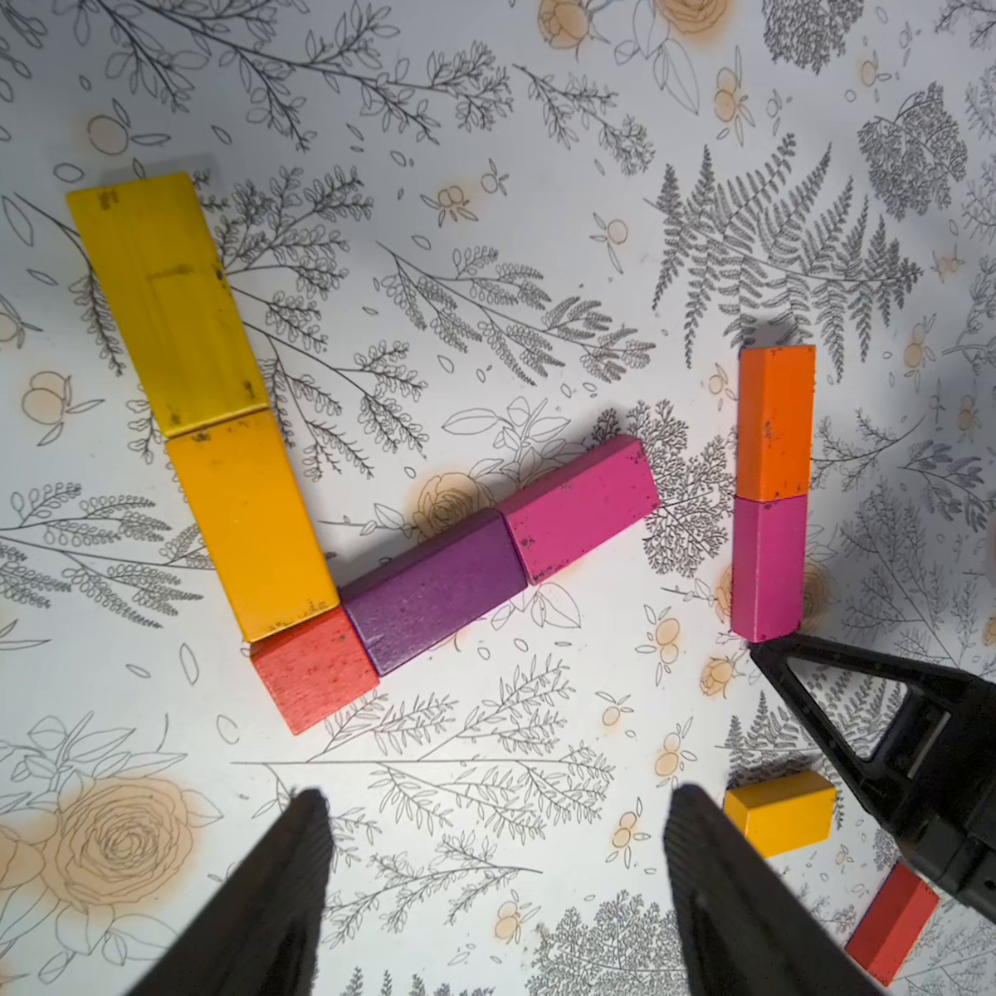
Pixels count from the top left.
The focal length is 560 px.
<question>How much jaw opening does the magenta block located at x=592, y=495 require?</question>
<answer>1.2 inches</answer>
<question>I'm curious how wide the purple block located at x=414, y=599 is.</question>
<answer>1.2 inches</answer>
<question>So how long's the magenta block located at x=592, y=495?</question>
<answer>2.3 inches</answer>
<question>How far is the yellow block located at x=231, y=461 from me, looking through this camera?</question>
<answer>6.2 inches</answer>
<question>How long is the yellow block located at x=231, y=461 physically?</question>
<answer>2.3 inches</answer>
